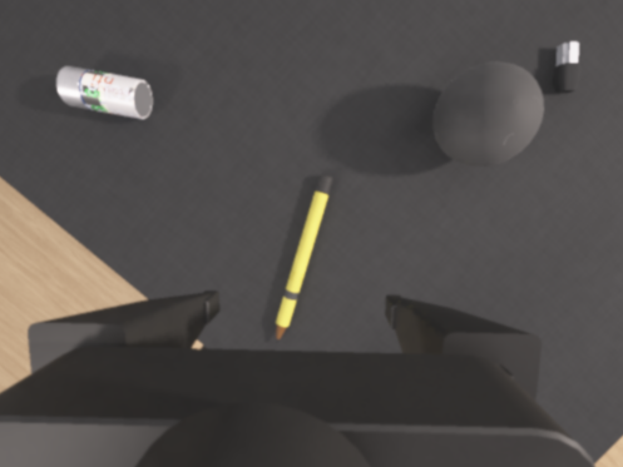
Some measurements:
Determine whether the pen located at (303, 254) is positioned at a distance of less than 0.1 m from the camera. Reply YES or NO.
NO.
Check if the point at (272, 331) is closer to camera than the battery located at (104, 92). Reply YES or NO.
NO.
Next: the point at (10, 318) or the plug located at (567, 68), which is closer to the camera?
Comparing how far the point at (10, 318) and the plug located at (567, 68) are from the camera, the nearer is the plug located at (567, 68).
How far is the point at (280, 328) from me, looking through this camera?
Measured from the camera, the point at (280, 328) is 0.253 m away.
Please report the distance between the lens and the point at (622, 411).
The point at (622, 411) has a depth from the camera of 0.269 m.
